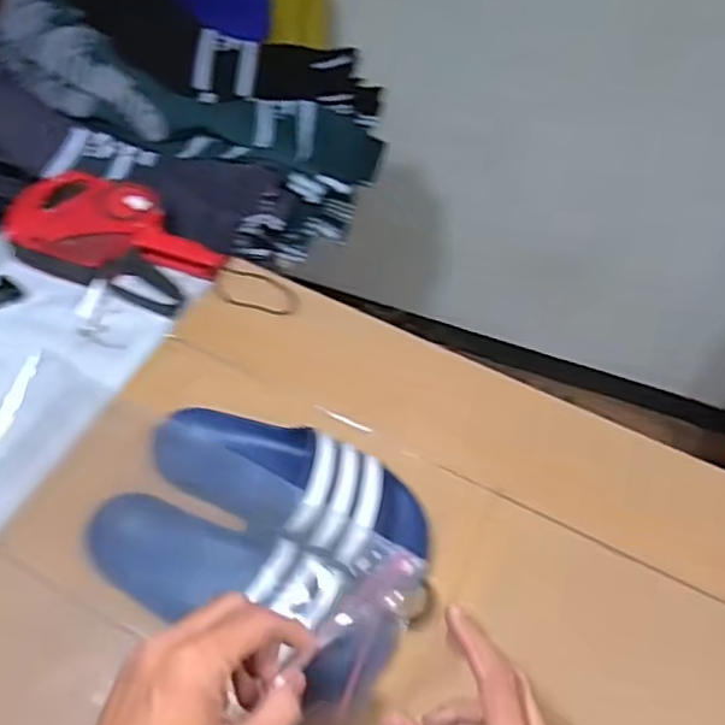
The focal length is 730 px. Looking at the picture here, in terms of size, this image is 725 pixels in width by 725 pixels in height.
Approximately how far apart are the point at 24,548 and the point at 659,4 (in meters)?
1.57

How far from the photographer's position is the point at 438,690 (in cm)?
57.0

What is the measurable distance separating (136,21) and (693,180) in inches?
49.66

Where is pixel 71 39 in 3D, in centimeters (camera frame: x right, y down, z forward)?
(-38.2, -42.5, 94.9)

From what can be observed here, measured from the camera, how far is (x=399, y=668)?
59.1cm

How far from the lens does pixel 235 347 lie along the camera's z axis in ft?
2.43

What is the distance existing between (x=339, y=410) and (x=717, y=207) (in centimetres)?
132.0

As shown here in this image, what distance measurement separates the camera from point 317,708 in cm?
53.2

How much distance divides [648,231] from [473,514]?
133.9 cm

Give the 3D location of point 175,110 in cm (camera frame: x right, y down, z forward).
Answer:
(-25.5, -34.4, 99.0)

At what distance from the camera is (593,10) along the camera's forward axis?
1.58m

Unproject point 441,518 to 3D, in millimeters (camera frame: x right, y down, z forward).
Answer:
(73, 146, 688)

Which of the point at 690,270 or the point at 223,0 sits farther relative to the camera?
the point at 690,270

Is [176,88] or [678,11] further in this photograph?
[678,11]

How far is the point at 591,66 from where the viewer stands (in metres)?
1.67

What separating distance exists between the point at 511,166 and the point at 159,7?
1083 mm

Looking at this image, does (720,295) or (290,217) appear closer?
(290,217)

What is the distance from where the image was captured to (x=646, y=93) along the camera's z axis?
5.412 feet

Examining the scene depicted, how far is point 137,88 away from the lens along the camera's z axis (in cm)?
95.3

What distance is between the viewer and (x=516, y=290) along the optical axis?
6.639ft

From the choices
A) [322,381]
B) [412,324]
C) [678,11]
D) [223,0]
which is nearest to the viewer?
[322,381]

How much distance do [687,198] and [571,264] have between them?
317 mm

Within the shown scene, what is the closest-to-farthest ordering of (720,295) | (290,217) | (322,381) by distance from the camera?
(322,381)
(290,217)
(720,295)
